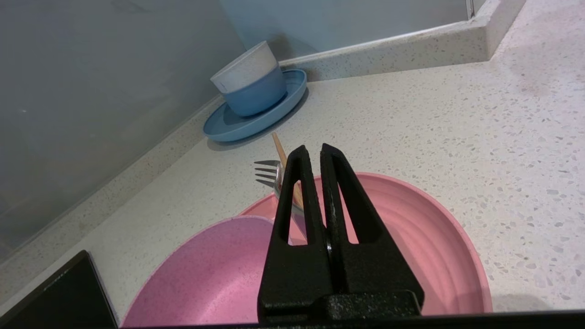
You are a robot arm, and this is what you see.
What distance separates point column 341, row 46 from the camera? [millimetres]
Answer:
approx. 470 millimetres
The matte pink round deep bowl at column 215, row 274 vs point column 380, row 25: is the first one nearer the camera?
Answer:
yes
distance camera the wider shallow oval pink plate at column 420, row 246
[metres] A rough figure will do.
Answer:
approx. 0.18 metres
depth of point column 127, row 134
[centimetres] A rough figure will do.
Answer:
approx. 53 centimetres
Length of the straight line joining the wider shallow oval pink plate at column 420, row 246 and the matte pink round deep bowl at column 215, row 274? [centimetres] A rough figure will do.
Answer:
approx. 14 centimetres
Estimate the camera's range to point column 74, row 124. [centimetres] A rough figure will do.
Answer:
approx. 48 centimetres
